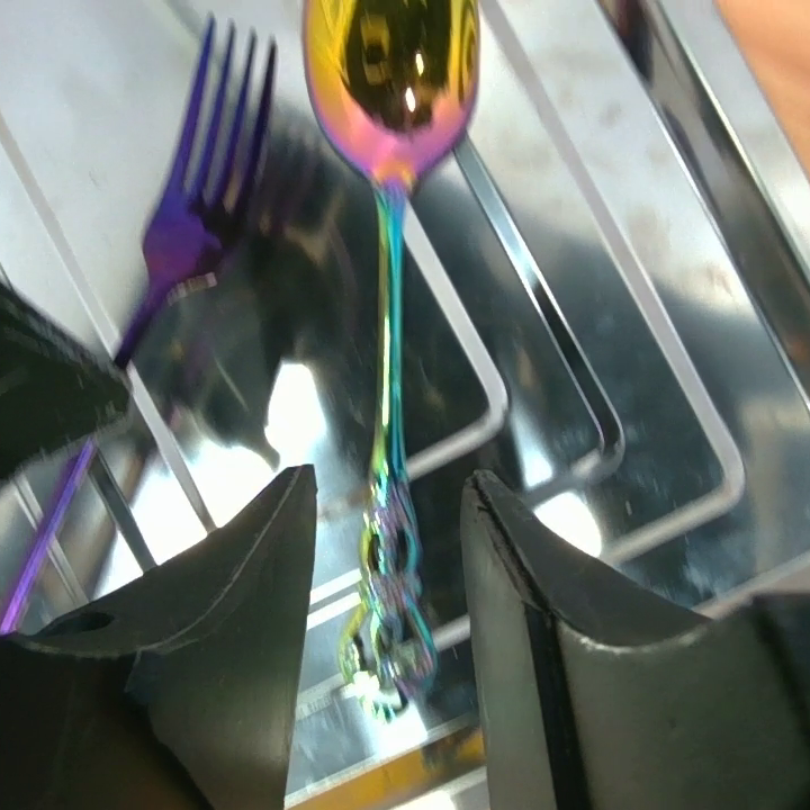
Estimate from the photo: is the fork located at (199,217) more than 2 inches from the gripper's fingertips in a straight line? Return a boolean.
true

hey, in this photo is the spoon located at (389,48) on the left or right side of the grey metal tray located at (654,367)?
left

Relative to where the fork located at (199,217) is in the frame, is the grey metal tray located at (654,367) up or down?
down

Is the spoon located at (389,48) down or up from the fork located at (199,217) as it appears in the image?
up

